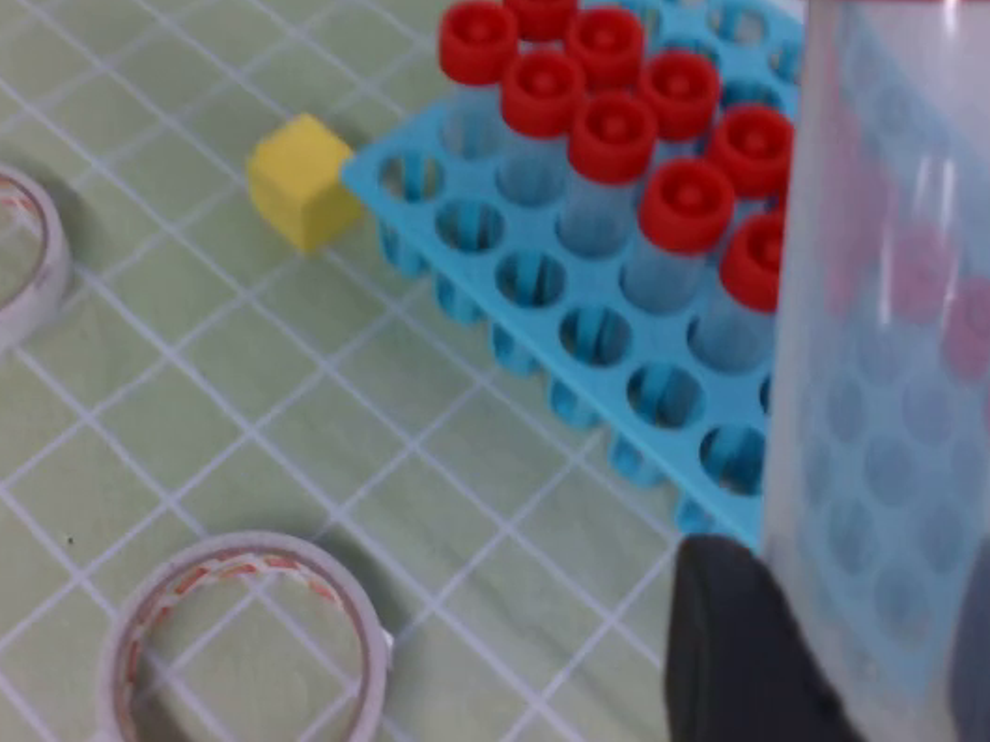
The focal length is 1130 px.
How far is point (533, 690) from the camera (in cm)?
40.0
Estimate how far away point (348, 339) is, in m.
0.452
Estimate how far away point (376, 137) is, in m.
0.480
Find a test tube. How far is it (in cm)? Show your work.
Location: (613, 135)
Endpoints: (580, 255), (625, 93)
Apparent span = √((625 − 580)² + (255 − 93)²) = 168 px
True span ≈ 5.8 cm
Distance = focal length × true span / apparent span = 1130 × 5.8 / 168 = 39.0 cm
